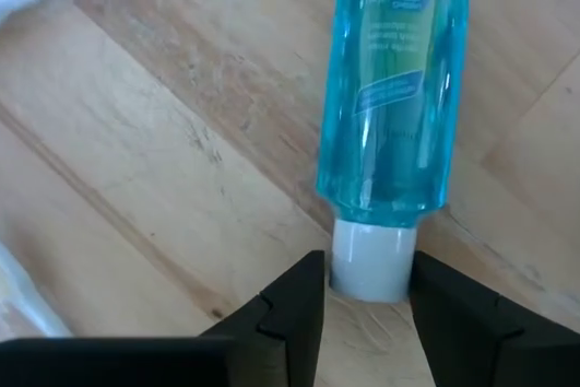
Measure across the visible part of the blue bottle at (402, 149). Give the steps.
Actual size ≈ 3.4 cm
Opposite edges: (320, 139), (451, 155)
Size in the image = √((451 − 320)² + (155 − 139)²) = 132 px
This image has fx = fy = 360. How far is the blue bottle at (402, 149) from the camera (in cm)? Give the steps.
Distance from the camera = focal length × actual size ÷ size in the image = 360 × 3.4 ÷ 132 = 9.3 cm
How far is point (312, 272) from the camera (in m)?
0.088
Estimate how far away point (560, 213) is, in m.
0.099
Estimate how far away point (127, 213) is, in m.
0.111
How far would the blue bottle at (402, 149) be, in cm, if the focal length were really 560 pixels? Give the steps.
Distance from the camera = focal length × actual size ÷ size in the image = 560 × 3.4 ÷ 132 = 14.4 cm
